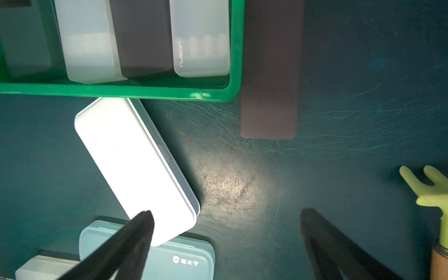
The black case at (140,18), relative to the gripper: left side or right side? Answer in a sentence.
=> With the gripper as reference, the black case at (140,18) sits to the left.
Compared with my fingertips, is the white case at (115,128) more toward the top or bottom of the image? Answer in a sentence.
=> The white case at (115,128) is nearer the top of the image than the fingertips.
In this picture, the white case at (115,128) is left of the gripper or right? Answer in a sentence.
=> With the gripper as reference, the white case at (115,128) sits to the left.
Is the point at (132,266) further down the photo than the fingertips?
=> Yes.
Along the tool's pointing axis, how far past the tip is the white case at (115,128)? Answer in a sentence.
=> Counting only the direction the gripper points, the white case at (115,128) is ahead of the jaw tips by 122 millimetres.
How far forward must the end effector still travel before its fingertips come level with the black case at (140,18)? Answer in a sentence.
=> The black case at (140,18) lies ahead of the gripper tips, along the gripper axis, by 155 millimetres.
